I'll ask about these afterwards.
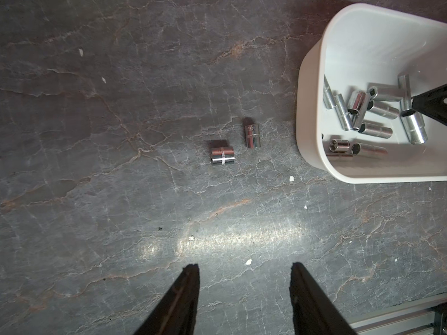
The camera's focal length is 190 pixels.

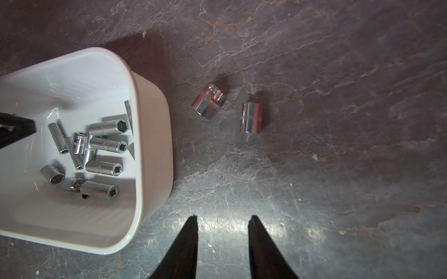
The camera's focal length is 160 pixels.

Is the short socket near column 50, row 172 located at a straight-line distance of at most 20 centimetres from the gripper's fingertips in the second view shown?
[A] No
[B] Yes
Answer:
A
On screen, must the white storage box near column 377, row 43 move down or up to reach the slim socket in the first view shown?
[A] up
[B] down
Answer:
B
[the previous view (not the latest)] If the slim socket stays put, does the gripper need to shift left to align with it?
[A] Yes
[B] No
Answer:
B
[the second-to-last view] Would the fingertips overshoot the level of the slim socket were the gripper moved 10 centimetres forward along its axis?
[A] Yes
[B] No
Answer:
B
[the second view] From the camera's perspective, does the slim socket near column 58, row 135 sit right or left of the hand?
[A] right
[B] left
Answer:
B
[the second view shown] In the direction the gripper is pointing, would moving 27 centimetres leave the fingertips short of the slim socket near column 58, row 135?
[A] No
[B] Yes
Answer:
A
